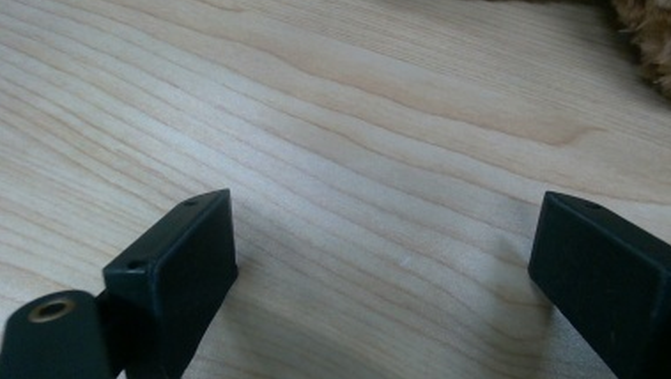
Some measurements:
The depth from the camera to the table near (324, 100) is 5.2 in.
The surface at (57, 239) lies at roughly 4.4 in from the camera.
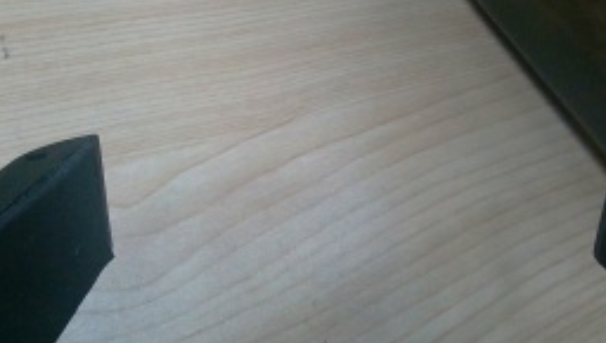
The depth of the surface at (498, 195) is 6.5 in.
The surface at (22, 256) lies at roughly 2.7 in from the camera.
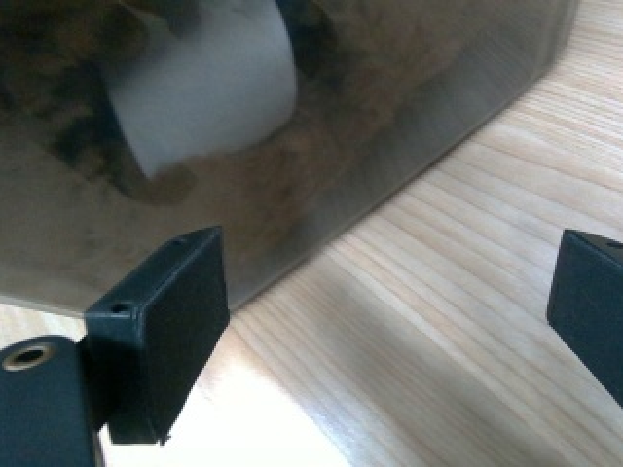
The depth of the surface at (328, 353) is 5.4 in.
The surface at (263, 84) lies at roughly 4.1 in from the camera.
